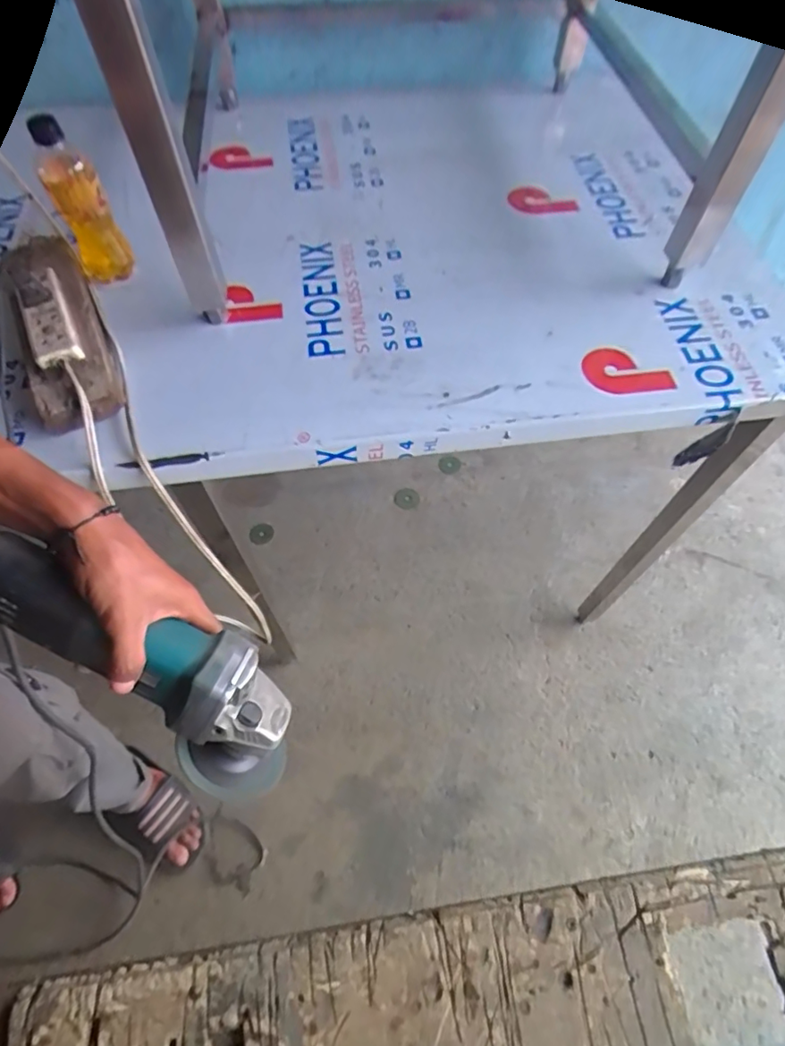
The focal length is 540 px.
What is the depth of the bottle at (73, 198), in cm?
62.8
